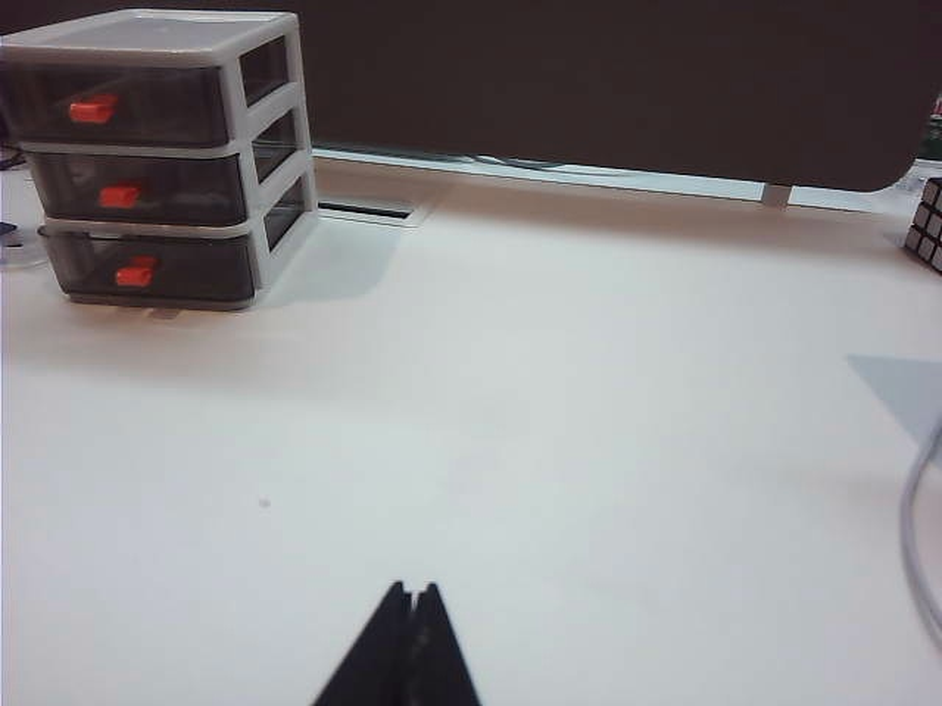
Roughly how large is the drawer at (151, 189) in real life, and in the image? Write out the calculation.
Real size ≈ 12.6 cm
Edges: (37, 188), (241, 190)
Apparent size = √((241 − 37)² + (190 − 188)²) = 204 px
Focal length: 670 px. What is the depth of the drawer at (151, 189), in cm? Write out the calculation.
Depth = focal length × real size ÷ apparent size = 670 × 12.6 ÷ 204 = 41.4 cm
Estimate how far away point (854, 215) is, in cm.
63.0
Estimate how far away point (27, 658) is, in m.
0.234
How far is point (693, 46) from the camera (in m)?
0.571
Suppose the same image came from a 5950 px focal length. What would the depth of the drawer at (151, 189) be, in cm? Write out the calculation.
Depth = focal length × real size ÷ apparent size = 5950 × 12.6 ÷ 204 = 367.5 cm
